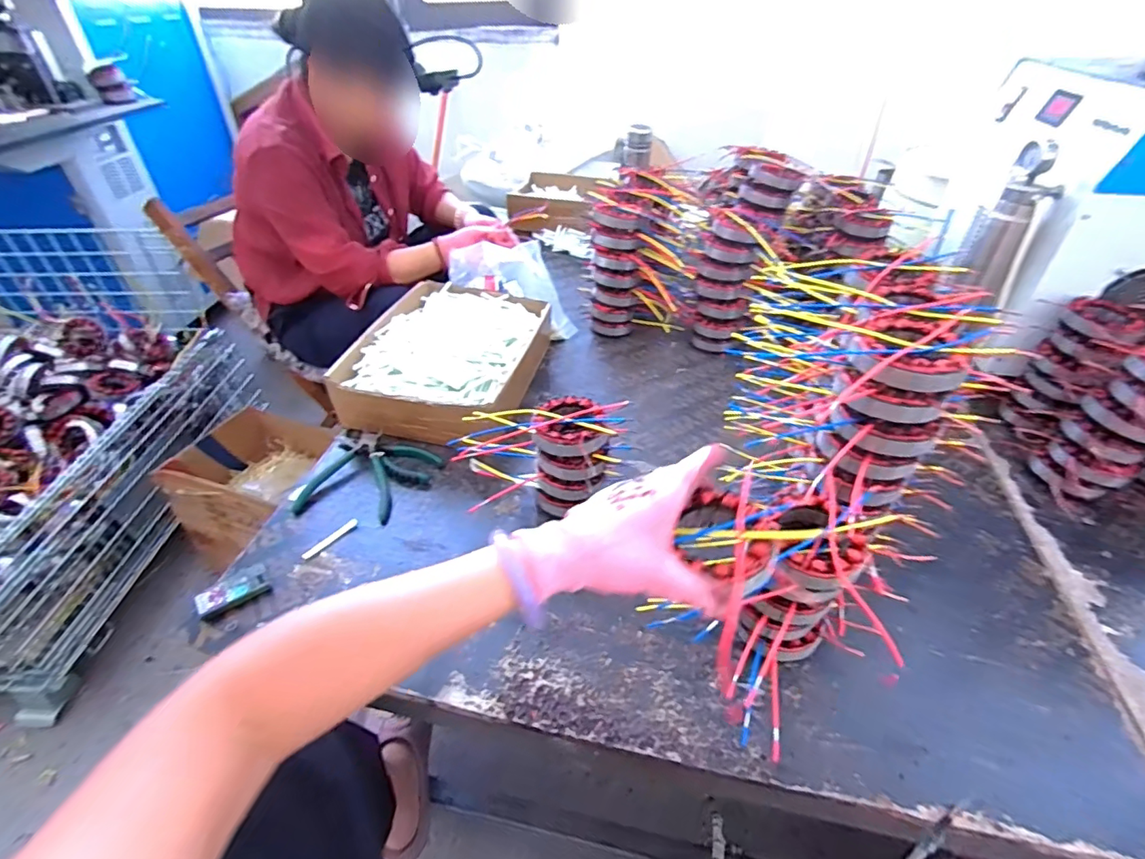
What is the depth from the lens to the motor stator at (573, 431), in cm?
61.2
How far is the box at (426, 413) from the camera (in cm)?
82.8
